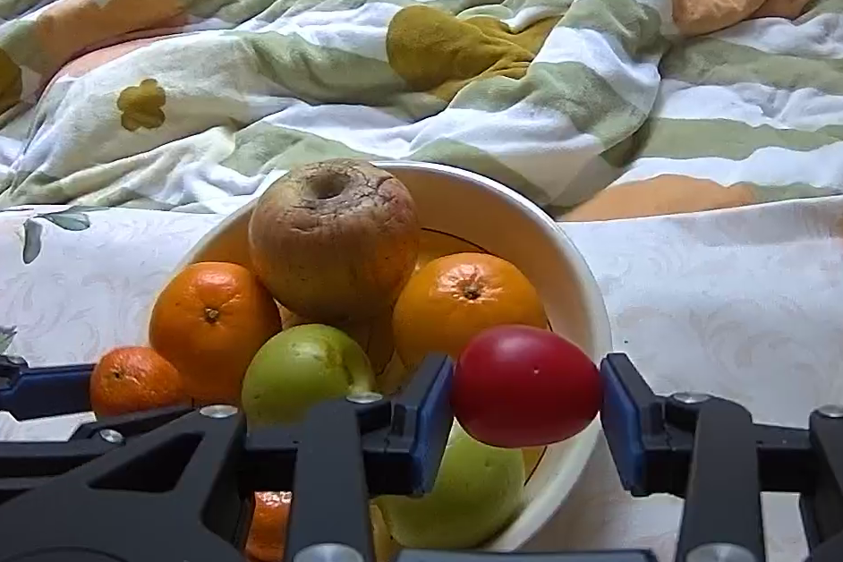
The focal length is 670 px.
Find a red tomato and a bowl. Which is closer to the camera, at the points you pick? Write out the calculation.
Red tomato: pixel (524, 388), depth ≈ 12.7 cm
Bowl: pixel (465, 207), depth ≈ 29.7 cm
Compare the depths: 12.7 < 29.7
Closer: red tomato
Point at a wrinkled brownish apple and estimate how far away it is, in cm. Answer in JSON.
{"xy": [336, 227], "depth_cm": 24.1}
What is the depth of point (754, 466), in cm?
7.6
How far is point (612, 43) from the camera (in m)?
0.632
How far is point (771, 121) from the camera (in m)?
0.632
